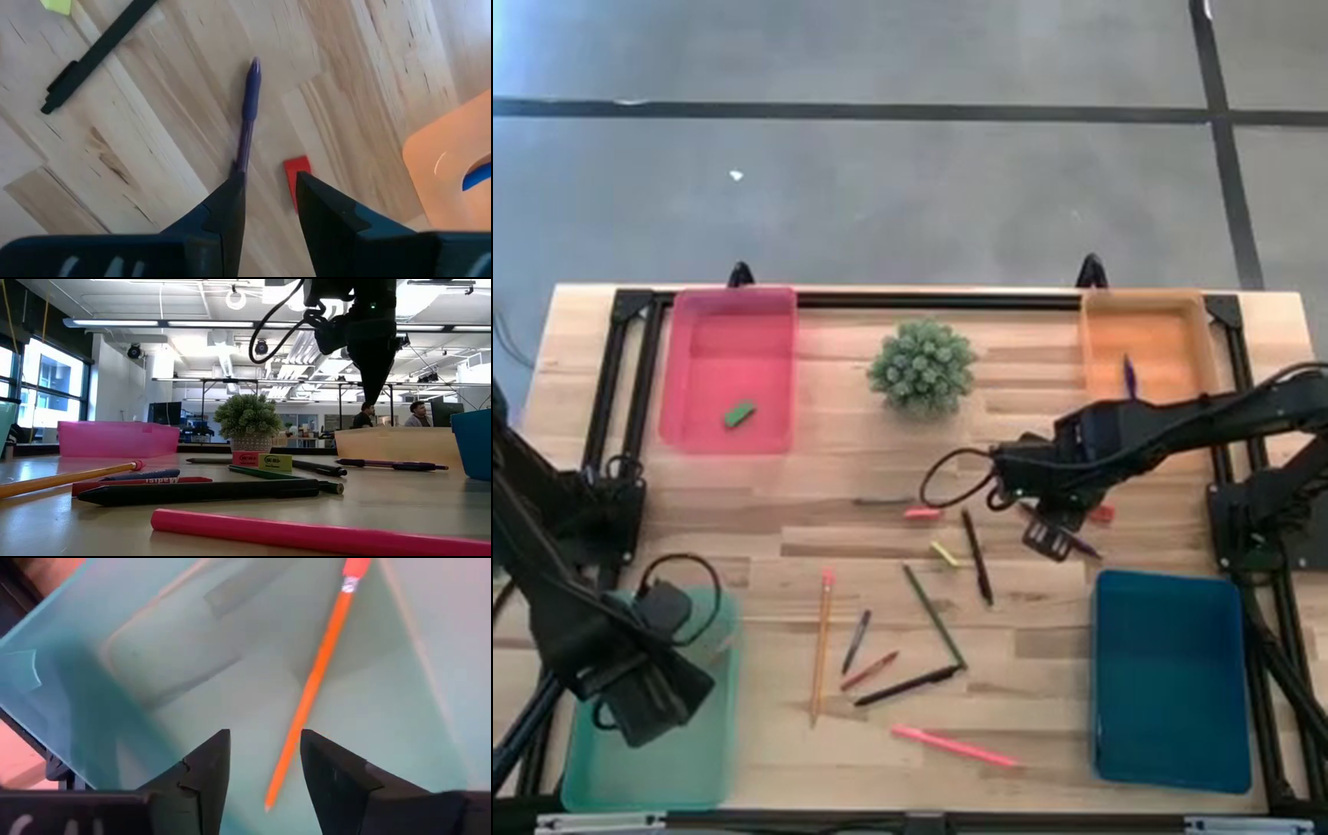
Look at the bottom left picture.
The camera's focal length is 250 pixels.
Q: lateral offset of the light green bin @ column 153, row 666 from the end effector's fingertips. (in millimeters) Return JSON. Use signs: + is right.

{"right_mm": -74}

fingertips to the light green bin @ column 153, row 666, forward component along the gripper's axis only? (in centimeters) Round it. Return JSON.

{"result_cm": 7}

